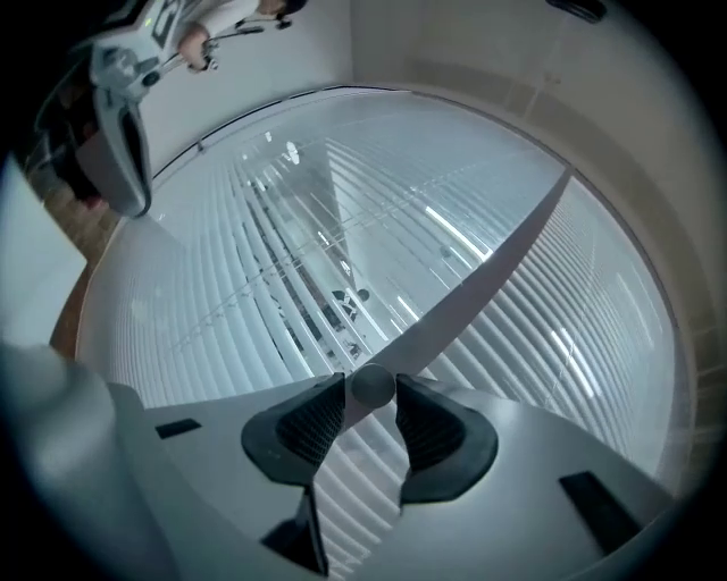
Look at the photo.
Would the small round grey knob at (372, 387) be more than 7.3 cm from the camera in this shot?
yes
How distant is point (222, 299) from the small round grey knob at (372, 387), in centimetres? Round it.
Around 22 cm.
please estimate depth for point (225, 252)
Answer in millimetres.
Somewhere near 222 mm.
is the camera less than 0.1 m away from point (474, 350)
no
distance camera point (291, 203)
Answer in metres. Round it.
0.26 m from the camera.
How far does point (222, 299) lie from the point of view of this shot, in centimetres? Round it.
Around 19 cm.
